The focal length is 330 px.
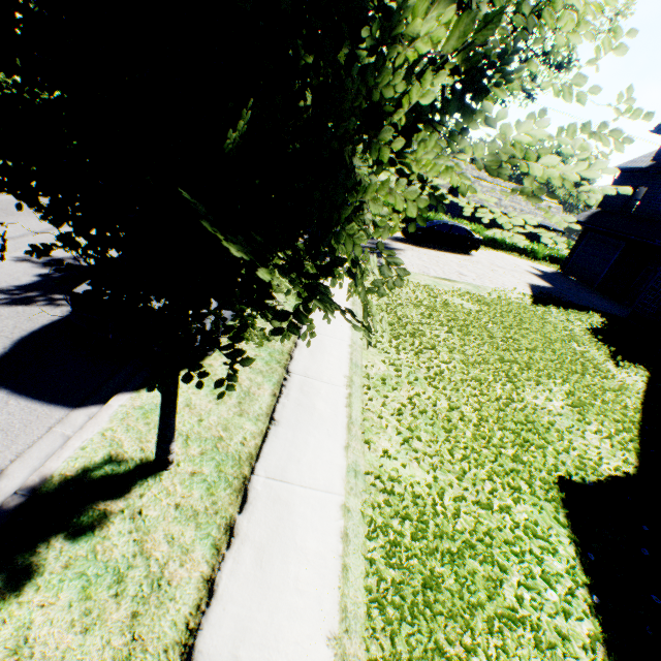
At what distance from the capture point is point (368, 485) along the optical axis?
4500 mm

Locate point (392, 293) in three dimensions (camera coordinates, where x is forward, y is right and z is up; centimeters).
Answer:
(1189, 225, 132)

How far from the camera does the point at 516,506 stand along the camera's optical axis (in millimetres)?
4812

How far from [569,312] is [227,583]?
14.8 meters

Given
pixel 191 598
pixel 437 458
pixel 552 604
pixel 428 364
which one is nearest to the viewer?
pixel 191 598

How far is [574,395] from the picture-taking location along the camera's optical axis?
25.2ft

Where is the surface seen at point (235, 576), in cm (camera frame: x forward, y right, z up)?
(309, -88, -231)

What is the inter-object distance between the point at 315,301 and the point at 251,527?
11.5 feet

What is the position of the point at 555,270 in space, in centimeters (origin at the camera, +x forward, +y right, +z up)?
(2381, 1619, 435)

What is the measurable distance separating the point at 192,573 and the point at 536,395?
24.8ft

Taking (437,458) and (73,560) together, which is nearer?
(73,560)

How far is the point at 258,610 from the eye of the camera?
2920 mm

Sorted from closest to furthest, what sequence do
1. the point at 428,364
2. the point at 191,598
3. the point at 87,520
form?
the point at 191,598 < the point at 87,520 < the point at 428,364

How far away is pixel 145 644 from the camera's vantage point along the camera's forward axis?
254 centimetres

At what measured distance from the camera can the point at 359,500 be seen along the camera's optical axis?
4191 mm

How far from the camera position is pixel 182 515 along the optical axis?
3.42m

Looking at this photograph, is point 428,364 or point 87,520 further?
point 428,364

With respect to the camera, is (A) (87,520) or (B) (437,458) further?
(B) (437,458)

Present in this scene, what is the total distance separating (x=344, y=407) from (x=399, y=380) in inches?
74.1

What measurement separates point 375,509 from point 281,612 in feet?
5.22

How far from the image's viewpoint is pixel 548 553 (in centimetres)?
421

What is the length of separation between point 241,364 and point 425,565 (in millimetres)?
3599

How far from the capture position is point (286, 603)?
302 cm
